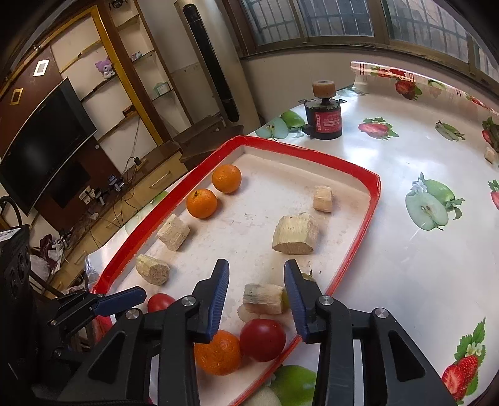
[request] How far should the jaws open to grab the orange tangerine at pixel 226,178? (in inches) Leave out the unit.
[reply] 1.4
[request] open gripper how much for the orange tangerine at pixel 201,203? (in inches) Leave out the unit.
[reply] 1.4
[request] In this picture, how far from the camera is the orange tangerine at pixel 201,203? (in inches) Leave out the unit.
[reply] 8.0
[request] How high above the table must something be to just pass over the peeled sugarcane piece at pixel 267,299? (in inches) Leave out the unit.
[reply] 1.1
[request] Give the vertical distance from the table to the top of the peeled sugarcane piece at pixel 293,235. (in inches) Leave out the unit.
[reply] 1.4
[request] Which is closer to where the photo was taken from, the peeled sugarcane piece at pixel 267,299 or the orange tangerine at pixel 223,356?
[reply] orange tangerine
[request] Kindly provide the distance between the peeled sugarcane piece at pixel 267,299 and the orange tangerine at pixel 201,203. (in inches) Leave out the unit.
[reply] 4.9
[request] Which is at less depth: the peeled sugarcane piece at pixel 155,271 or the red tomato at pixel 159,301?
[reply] red tomato
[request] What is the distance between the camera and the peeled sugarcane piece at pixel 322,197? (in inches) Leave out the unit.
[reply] 6.6
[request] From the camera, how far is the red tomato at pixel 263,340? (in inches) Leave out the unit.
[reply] 4.1
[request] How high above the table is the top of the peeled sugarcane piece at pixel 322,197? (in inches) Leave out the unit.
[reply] 1.1
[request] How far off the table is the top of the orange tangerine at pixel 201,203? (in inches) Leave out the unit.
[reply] 1.6
